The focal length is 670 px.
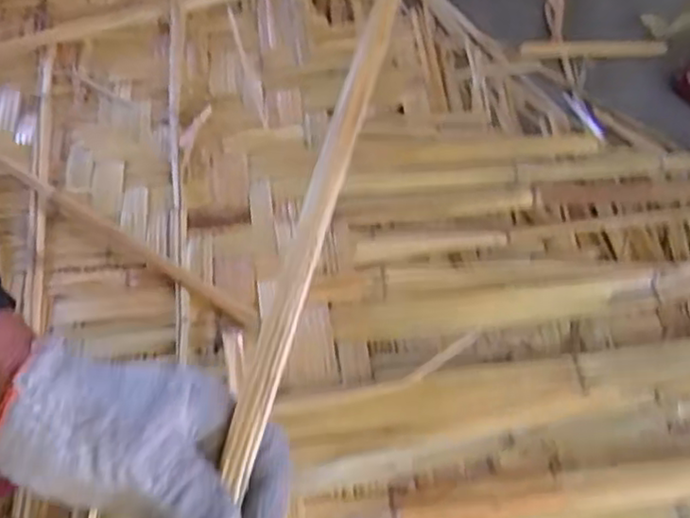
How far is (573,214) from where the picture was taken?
20.51 inches

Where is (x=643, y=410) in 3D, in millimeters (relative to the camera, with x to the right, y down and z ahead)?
(194, 99, 436)

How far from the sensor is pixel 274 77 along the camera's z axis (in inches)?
22.80

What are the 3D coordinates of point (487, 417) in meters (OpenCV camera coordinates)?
(0.090, 0.101, 0.426)

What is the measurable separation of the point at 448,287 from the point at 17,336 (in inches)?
11.39

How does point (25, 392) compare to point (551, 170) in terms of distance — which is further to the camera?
point (551, 170)

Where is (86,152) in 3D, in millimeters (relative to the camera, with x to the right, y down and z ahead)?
(-206, -85, 533)

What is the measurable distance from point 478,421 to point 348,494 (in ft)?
0.31

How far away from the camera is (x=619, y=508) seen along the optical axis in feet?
1.34

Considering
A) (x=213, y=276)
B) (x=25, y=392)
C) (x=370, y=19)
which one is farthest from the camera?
(x=213, y=276)

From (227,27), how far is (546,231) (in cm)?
33.7

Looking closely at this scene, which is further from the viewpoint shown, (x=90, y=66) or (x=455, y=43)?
(x=455, y=43)

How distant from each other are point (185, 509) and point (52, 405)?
0.07 metres

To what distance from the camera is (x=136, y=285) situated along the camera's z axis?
480 mm

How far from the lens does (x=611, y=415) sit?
0.43 m

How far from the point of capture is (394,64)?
0.58 m

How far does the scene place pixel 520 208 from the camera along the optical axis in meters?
0.52

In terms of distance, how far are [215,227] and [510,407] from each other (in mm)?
249

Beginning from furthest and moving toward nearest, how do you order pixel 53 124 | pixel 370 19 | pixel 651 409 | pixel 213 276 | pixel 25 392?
pixel 53 124 → pixel 213 276 → pixel 651 409 → pixel 370 19 → pixel 25 392

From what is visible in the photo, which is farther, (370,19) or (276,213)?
(276,213)

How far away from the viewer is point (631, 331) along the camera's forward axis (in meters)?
0.49

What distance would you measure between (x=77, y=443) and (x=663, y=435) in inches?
14.08

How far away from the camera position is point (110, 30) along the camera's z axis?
60.3 cm
